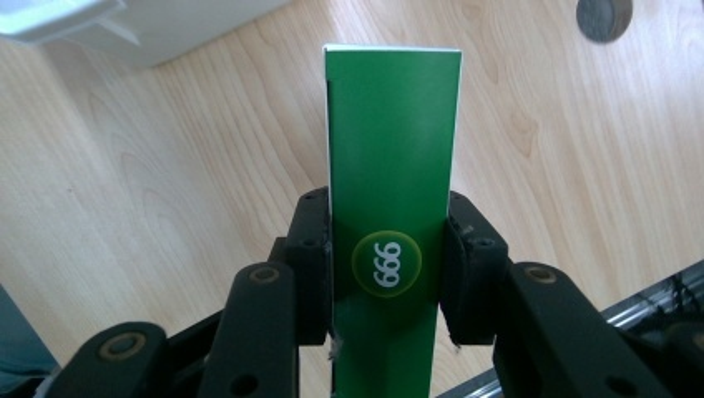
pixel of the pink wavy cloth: not in the image
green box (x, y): (391,166)
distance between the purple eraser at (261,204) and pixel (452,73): not in the image
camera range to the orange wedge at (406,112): not in the image
